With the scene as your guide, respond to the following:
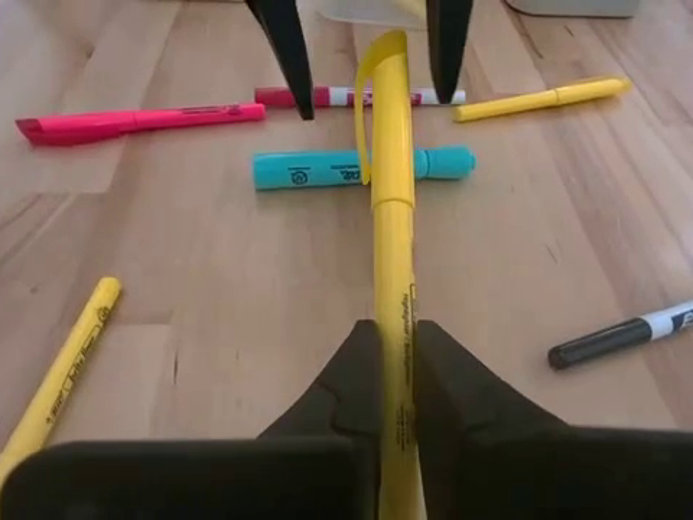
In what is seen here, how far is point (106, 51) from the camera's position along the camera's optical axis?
32.5 cm

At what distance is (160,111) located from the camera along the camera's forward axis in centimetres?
27.1

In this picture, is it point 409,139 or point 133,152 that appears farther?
point 133,152

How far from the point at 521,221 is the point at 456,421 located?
203mm

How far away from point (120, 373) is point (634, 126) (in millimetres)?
334

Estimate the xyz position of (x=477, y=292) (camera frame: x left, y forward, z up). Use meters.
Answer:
(-0.060, 0.217, -0.015)

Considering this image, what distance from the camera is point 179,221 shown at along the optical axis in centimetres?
23.2

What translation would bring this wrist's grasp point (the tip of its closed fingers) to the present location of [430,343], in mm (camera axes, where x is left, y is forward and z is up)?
(-6, -17, 3)

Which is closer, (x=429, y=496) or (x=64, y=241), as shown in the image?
(x=429, y=496)

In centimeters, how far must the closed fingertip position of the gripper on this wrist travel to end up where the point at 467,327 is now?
10.5

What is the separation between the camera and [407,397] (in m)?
0.09

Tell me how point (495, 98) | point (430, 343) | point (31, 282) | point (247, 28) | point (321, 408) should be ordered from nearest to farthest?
1. point (321, 408)
2. point (430, 343)
3. point (31, 282)
4. point (495, 98)
5. point (247, 28)

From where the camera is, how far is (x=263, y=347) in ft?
0.63

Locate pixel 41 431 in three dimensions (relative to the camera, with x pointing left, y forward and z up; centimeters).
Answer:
(10.7, 16.2, -6.0)

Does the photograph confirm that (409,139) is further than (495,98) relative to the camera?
No

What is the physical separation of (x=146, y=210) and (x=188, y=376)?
96 mm

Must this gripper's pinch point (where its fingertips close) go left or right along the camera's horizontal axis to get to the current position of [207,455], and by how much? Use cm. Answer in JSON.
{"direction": "left", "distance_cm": 2.1}

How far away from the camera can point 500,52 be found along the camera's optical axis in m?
0.36

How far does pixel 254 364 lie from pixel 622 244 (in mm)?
195

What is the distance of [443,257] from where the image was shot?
9.00 inches

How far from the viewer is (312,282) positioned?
21.4 cm

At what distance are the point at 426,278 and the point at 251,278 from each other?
0.08m

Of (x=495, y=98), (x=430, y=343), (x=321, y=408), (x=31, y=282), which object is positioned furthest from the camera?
(x=495, y=98)

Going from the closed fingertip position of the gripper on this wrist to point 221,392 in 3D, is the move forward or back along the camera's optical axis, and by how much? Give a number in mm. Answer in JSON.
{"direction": "forward", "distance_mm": 70}

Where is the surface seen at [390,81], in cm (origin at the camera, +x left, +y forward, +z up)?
(-1.3, 13.7, 5.2)

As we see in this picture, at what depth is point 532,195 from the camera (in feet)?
0.85

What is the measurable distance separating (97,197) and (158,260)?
0.06m
